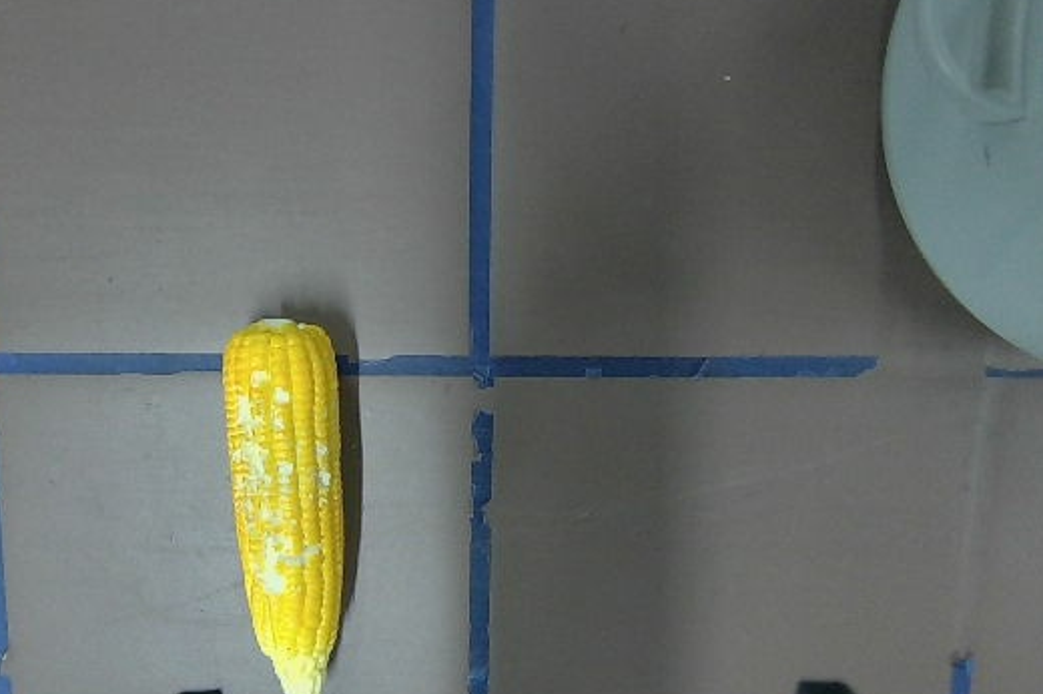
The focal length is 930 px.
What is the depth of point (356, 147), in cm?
42.3
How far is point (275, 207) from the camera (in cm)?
42.9
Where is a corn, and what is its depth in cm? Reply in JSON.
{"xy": [287, 510], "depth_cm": 40.2}
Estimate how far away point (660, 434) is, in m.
0.442
